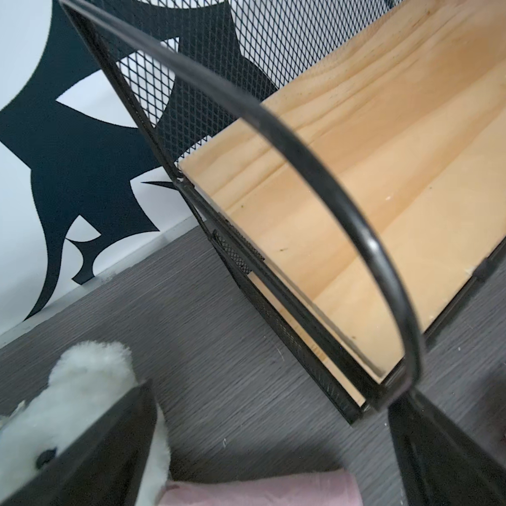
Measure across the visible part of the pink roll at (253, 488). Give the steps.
Real span ≈ 13.3 cm
Edges: (166, 488), (358, 488)
Span in the image = 358 - 166 = 192 px
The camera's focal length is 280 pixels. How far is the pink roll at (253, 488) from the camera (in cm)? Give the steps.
Depth = focal length * real span / span in the image = 280 * 13.3 / 192 = 19.4 cm
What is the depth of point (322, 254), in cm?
12.6
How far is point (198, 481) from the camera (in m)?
0.227
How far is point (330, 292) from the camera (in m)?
0.116
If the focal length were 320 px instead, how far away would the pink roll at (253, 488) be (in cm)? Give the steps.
Depth = focal length * real span / span in the image = 320 * 13.3 / 192 = 22.2 cm
